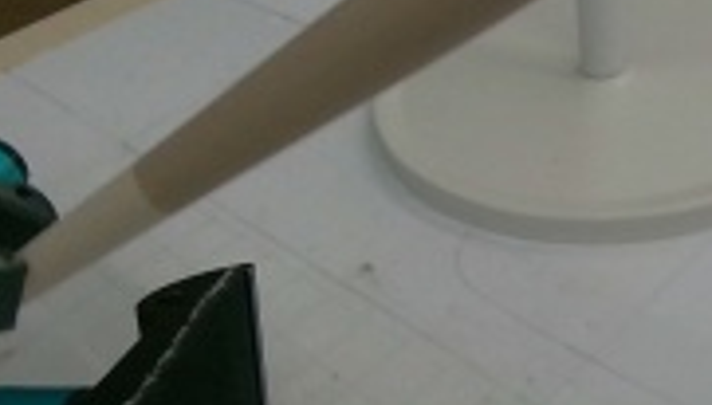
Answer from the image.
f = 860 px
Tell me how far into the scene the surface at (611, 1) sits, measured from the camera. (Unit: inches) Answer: about 14 inches
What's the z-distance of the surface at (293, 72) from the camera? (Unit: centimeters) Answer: about 15 centimeters
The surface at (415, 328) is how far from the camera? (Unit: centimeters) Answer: about 29 centimeters
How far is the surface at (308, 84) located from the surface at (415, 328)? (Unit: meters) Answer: about 0.16 meters
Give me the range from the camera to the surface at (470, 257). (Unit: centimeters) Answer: about 32 centimeters
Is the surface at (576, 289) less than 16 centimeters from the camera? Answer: no
